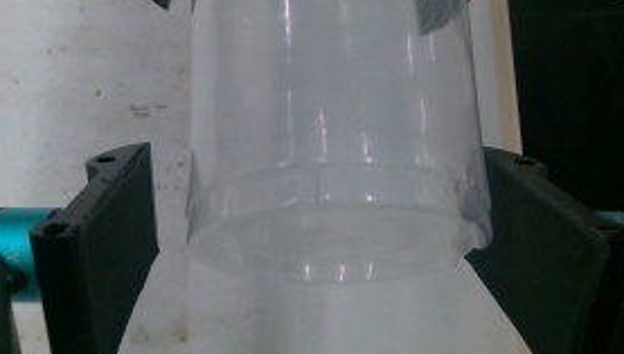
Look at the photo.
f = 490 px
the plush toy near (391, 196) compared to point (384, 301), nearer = Plush toy not found.
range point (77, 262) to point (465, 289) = 175 millimeters.
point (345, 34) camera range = 94 millimeters.
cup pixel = (334, 127)
